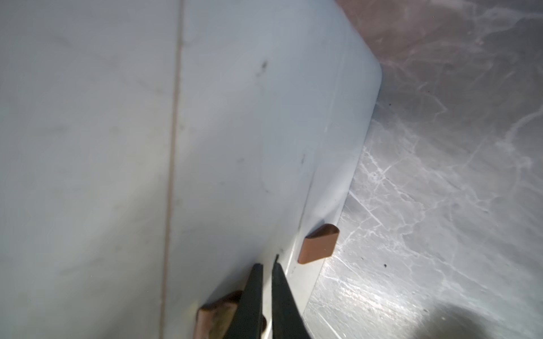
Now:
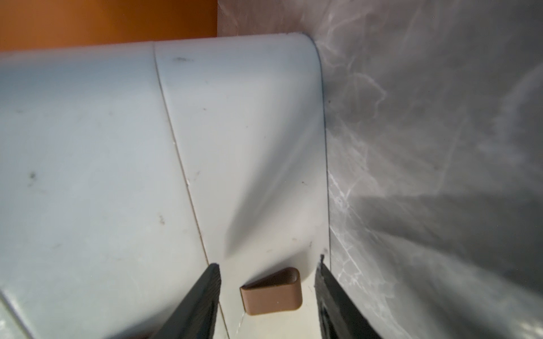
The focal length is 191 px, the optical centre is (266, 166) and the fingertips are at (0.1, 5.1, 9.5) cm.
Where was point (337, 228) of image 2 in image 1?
[363, 196]
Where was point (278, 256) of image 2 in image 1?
[325, 213]
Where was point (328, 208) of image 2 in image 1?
[352, 182]
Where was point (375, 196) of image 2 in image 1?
[415, 169]
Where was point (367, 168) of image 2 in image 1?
[414, 152]
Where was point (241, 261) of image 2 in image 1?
[313, 213]
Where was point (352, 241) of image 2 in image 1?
[379, 203]
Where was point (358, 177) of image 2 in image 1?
[402, 158]
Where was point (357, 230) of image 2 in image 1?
[388, 194]
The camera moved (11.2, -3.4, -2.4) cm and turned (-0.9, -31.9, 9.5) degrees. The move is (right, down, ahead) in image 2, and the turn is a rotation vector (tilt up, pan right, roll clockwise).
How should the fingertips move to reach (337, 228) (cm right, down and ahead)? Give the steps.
Same point in image 1: (363, 196)
Lens distortion: small
With the camera's turn undone = (363, 196) rotated by (0.9, 31.9, -9.5) degrees = (589, 172)
Shift in x = 589 - 337 = 252 px
Pixels from centre = 589 - 266 = 323 px
Depth = (focal length * move right - pixels from centre * move ahead) / shift = (191 * 11.2 - 323 * (-2.4)) / 252 = (2139.2 - (-775.2)) / 252 = 2914.4 / 252 = 11.6 cm
Right of the camera ~ 4.3 cm
Down from the camera ~ 3.6 cm
From the fingertips = (right, down, depth) - fingertips = (4.3, 3.6, 11.6) - (0.1, 5.1, 9.5) = (4.2, -1.5, 2.1) cm
Is that point where the fingertips would close? no
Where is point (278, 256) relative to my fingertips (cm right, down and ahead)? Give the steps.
Same point in image 1: (325, 213)
Lens distortion: small
With the camera's turn undone = (325, 213) rotated by (0.9, 31.9, -9.5) degrees = (497, 204)
Shift in x = 497 - 278 = 219 px
Pixels from centre = 497 - 266 = 231 px
Depth = (focal length * move right - pixels from centre * move ahead) / shift = (191 * 11.2 - 231 * (-2.4)) / 219 = (2139.2 - (-554.4)) / 219 = 2693.6 / 219 = 12.3 cm
Right of the camera ~ 0.8 cm
Down from the camera ~ 5.5 cm
From the fingertips = (right, down, depth) - fingertips = (0.8, 5.5, 12.3) - (0.1, 5.1, 9.5) = (0.7, 0.4, 2.8) cm
Is that point where the fingertips would close? no
